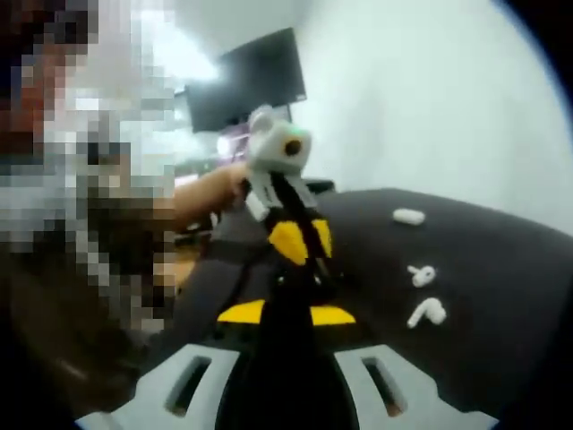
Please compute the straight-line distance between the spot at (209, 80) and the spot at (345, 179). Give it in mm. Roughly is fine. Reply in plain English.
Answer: The distance of the spot at (209, 80) from the spot at (345, 179) is about 1010 mm.
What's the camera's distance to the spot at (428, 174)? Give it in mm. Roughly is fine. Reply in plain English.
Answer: In this image, the depth of the spot at (428, 174) is roughly 527 mm.
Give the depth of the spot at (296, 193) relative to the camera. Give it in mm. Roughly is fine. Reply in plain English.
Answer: The distance between the lens and the spot at (296, 193) is 239 mm.
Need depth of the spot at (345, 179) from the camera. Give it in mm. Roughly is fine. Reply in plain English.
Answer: From the lens, the spot at (345, 179) is about 1141 mm away.
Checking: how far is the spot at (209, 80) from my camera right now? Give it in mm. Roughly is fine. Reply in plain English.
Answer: From the lens, the spot at (209, 80) is about 762 mm away.
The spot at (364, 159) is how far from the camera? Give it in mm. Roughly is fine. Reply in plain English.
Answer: Along the camera's viewing axis, the spot at (364, 159) is 896 mm out.
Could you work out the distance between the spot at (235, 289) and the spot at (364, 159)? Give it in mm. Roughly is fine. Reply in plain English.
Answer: Measured point to point, the spot at (235, 289) and the spot at (364, 159) are 934 mm apart.
